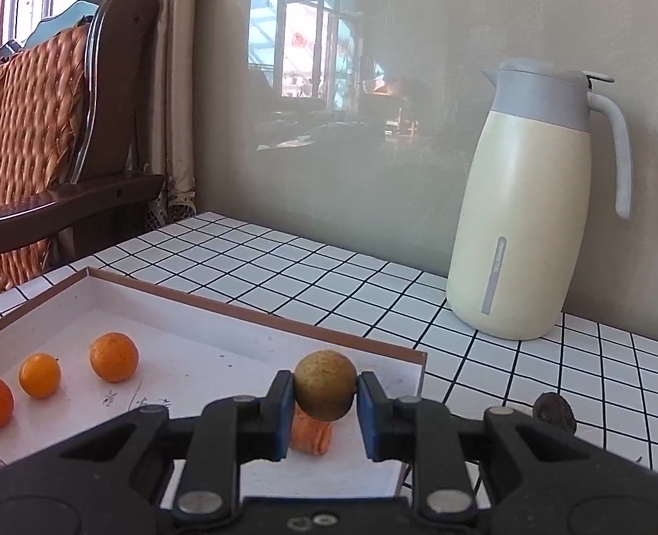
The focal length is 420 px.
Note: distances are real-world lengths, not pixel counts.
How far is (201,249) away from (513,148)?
40.6 cm

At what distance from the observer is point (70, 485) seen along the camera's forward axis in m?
0.052

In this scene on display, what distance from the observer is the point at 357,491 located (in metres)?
0.233

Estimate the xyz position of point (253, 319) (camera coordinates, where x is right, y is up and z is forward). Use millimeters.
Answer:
(-60, -41, 334)

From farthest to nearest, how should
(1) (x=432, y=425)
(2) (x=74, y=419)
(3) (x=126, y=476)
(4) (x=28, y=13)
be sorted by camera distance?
(4) (x=28, y=13) → (2) (x=74, y=419) → (1) (x=432, y=425) → (3) (x=126, y=476)

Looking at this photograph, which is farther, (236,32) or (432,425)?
(236,32)

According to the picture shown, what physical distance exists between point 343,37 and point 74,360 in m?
0.516

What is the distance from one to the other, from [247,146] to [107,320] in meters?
0.398

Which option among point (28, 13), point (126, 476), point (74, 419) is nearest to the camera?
point (126, 476)

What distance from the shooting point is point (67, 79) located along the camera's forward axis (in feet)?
1.877

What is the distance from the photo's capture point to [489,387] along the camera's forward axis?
335 millimetres

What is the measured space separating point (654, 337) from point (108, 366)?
24.06 inches

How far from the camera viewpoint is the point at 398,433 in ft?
0.305

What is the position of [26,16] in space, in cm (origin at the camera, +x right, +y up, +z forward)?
(-141.1, 119.7, 134.6)

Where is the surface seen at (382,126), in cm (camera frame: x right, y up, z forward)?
(7.2, 19.0, 54.9)

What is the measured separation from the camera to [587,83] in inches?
12.30

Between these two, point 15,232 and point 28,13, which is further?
point 28,13

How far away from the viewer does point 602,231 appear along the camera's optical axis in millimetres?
440

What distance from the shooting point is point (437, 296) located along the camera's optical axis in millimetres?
483

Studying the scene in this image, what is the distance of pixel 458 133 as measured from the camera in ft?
1.646

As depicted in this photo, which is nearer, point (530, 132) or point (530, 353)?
point (530, 132)

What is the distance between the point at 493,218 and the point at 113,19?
24.78 inches

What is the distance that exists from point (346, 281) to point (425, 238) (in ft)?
0.461
